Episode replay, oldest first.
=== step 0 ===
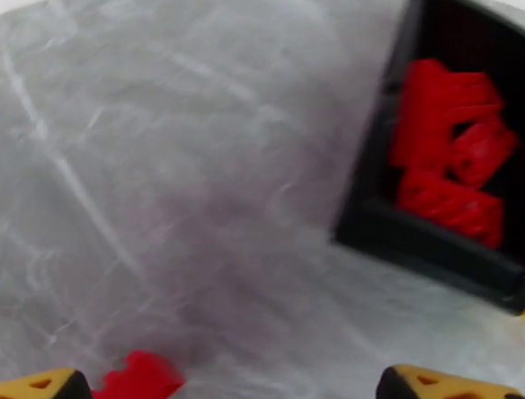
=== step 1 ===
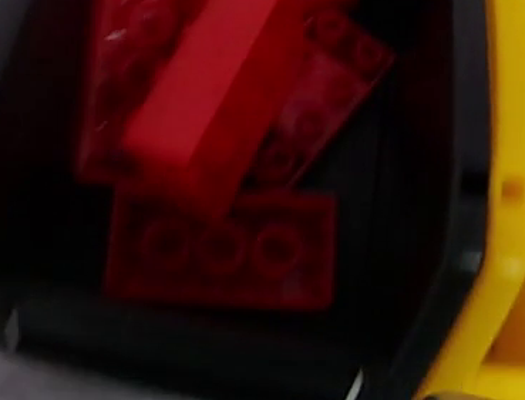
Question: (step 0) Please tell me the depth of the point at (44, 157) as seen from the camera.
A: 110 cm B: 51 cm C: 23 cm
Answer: C

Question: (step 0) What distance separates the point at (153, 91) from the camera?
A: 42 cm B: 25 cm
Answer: B

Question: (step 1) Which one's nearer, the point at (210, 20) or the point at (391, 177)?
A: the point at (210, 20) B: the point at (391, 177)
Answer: A

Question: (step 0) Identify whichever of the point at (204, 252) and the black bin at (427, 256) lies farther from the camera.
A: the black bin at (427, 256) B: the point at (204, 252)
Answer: B

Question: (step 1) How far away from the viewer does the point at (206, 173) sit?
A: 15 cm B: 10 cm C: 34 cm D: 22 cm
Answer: A

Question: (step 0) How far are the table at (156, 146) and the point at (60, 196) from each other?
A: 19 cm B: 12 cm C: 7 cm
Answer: C

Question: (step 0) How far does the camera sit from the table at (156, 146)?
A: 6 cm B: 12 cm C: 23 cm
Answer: C

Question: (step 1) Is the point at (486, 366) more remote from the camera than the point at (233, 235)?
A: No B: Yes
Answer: A

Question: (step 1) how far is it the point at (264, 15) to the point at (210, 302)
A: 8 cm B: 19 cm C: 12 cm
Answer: A

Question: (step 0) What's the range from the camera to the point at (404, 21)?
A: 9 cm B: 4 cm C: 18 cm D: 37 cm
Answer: C

